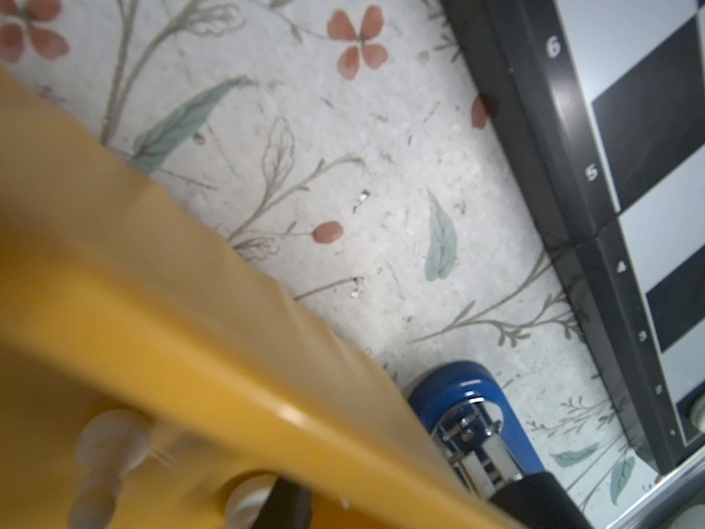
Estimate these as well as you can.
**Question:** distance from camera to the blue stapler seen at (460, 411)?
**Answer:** Roughly 4.8 inches.

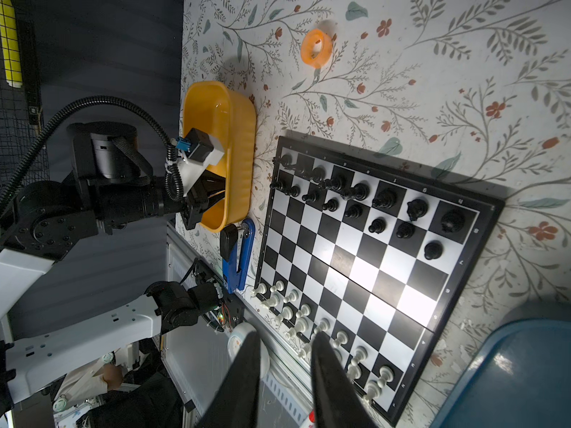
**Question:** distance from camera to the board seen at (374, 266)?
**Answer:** Roughly 11.5 inches.

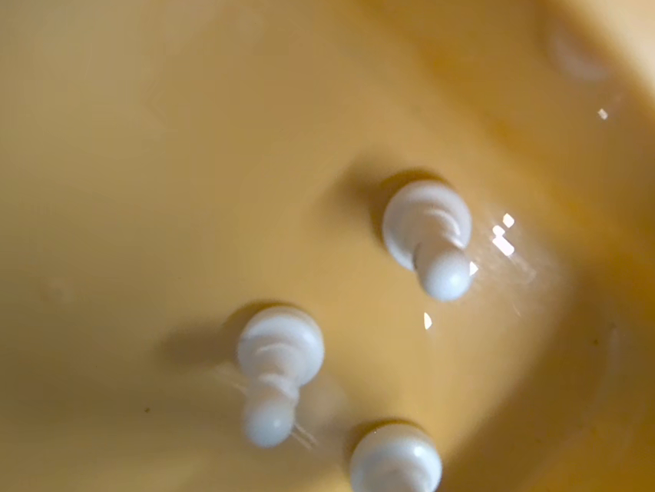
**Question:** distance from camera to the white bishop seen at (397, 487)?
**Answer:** Roughly 4.0 inches.

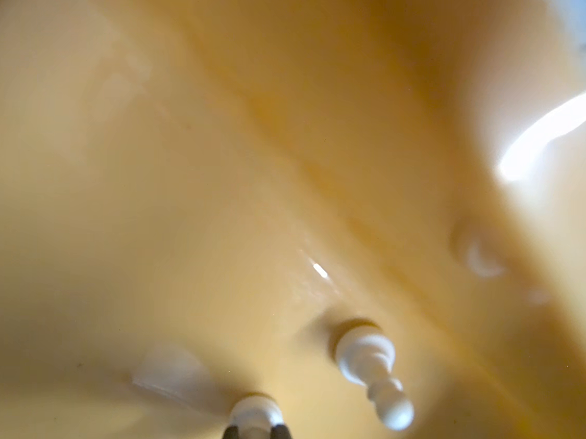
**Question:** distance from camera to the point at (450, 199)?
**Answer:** Roughly 3.6 inches.

